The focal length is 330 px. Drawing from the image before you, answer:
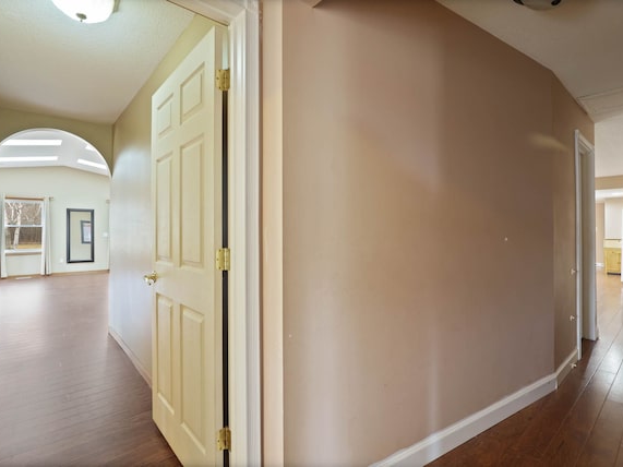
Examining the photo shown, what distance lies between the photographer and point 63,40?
2118 mm

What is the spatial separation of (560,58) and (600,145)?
10.5 feet

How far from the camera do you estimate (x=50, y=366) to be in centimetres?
287

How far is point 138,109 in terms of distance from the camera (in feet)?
9.53

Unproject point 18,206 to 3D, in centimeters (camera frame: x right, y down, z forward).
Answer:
(-748, -68, 805)

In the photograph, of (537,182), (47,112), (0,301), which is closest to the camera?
(537,182)

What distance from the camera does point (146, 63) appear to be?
246 centimetres

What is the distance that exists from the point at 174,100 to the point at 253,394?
1.53 m

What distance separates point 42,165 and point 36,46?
300 inches

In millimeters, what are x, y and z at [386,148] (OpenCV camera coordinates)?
(351, -398, 1562)

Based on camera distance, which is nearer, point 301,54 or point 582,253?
point 301,54

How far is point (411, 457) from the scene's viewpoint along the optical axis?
167 centimetres

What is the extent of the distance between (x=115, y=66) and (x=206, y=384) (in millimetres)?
2453

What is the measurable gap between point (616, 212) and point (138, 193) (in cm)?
1245

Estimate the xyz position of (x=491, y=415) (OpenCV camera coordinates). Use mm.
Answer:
(1103, 1118, 2071)

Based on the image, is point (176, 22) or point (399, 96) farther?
point (176, 22)

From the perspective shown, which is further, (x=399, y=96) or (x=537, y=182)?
(x=537, y=182)

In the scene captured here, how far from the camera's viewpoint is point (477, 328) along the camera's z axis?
2.00m

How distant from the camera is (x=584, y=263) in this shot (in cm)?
374

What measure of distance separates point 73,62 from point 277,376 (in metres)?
2.73

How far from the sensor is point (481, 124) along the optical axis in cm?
204

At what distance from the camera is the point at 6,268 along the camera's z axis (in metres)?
7.90

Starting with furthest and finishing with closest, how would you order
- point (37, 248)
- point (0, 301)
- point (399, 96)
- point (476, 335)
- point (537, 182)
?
point (37, 248) → point (0, 301) → point (537, 182) → point (476, 335) → point (399, 96)
